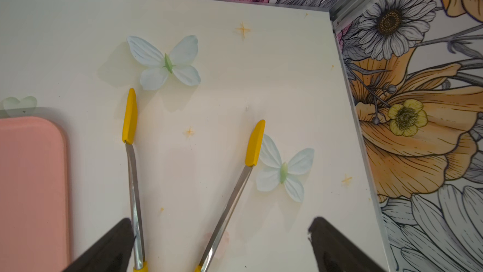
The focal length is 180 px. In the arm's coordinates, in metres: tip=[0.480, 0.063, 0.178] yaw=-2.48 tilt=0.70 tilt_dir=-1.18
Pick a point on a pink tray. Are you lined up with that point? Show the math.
Pink tray: at (17, 237)
Spot straight below the gripper: (196, 184)
Gap right in the image ≈ -0.190 m
Gap up in the image ≈ -0.047 m
Image right, in the arm's axes = (cos(yaw), sin(yaw)) = (cos(-2.48), sin(-2.48)) = (-0.789, -0.614)
Image up, in the arm's axes = (-sin(yaw), cos(yaw)) = (0.614, -0.789)
Move = gap right × image right + gap up × image up = -0.190 × (-0.789, -0.614) + (-0.047) × (0.614, -0.789) = (0.121, 0.154) m
Target = tip + move = (0.480, 0.063) + (0.121, 0.154) = (0.601, 0.217) m
Length of the move = √(0.121² + 0.154²) = 0.196 m
Lined up (within 0.02 m)? 0.196 ≥ 0.02, so no
